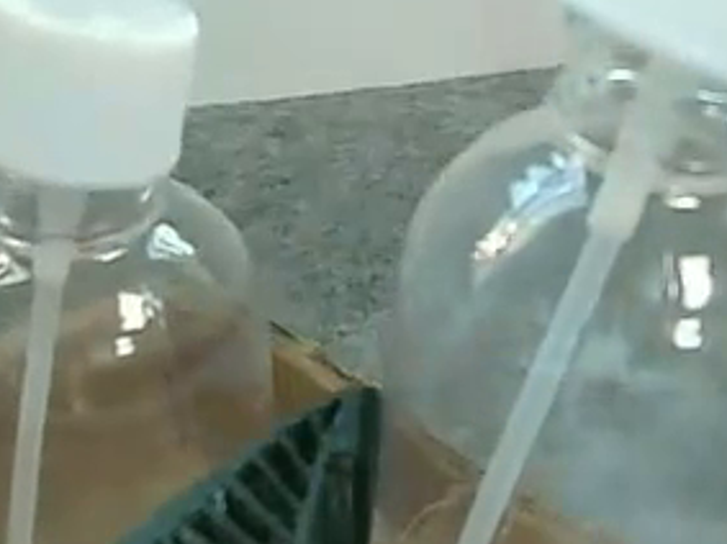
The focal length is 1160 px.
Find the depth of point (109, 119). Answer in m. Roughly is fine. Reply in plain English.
Along the camera's viewing axis, point (109, 119) is 0.12 m out.

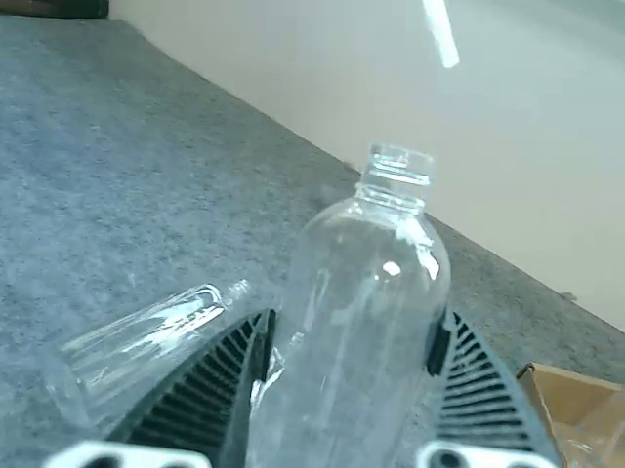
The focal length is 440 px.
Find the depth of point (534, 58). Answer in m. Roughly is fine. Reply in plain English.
Along the camera's viewing axis, point (534, 58) is 0.38 m out.

